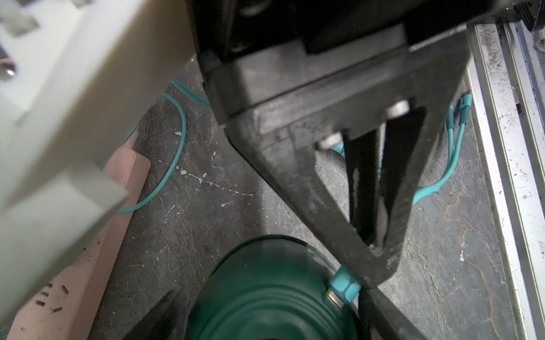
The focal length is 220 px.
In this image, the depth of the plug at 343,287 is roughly 3.3 in.
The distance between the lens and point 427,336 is 7.1 in.
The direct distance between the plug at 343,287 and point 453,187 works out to 7.3 in.
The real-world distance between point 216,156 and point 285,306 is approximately 6.1 in.
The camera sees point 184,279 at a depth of 7.5 in.
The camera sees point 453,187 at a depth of 8.0 in.
